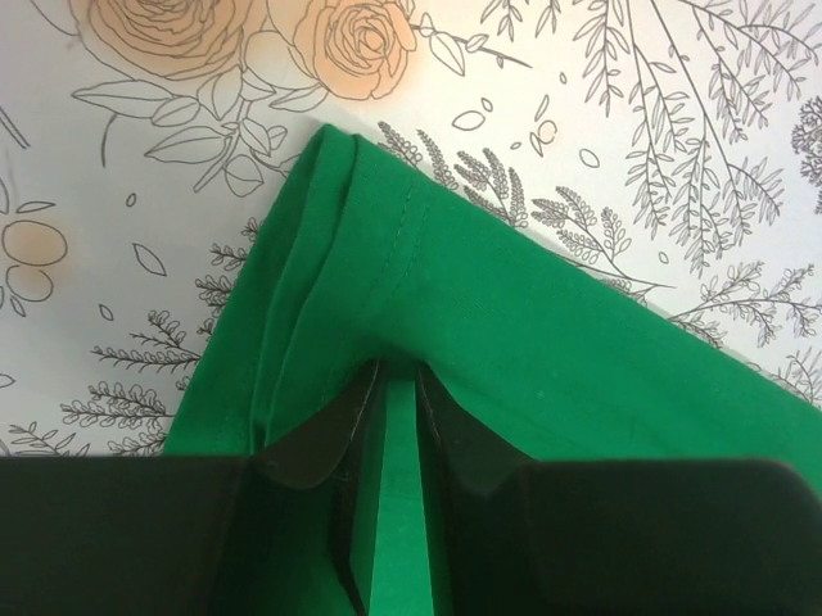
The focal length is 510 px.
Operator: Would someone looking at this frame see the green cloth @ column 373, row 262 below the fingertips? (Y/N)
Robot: N.
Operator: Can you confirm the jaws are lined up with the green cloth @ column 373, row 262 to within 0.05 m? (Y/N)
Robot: Y.
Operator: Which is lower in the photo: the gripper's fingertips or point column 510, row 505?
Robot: Point column 510, row 505.
